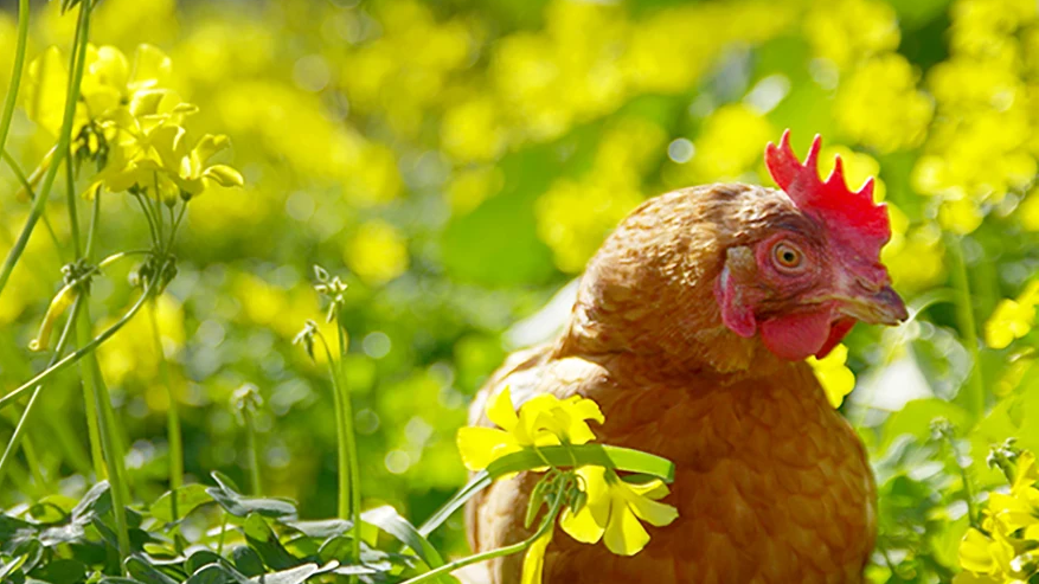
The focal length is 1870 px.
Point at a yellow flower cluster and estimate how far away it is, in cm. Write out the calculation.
Position in the image: (128, 122)
Edge pixels: (33, 61), (242, 184)
Size in the image = √((242 − 33)² + (184 − 61)²) = 243 px
True size ≈ 6.0 cm
Distance from the camera = focal length × true size / size in the image = 1870 × 6.0 / 243 = 46.2 cm
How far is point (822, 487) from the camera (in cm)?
51.0
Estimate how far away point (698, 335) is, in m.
0.497
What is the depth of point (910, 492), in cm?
56.2
